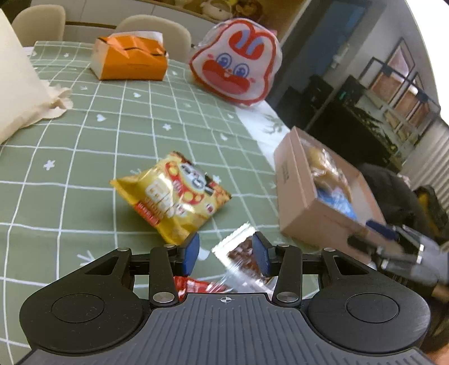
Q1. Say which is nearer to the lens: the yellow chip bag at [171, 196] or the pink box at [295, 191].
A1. yellow chip bag

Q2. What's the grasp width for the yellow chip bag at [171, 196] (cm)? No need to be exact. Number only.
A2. 7

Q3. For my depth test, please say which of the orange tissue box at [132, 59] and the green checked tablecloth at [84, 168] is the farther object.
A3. orange tissue box

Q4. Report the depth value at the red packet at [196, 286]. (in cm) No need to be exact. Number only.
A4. 15

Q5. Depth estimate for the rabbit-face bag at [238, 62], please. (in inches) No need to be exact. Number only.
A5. 17

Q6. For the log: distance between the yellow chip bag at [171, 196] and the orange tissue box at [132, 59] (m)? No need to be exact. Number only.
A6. 0.31

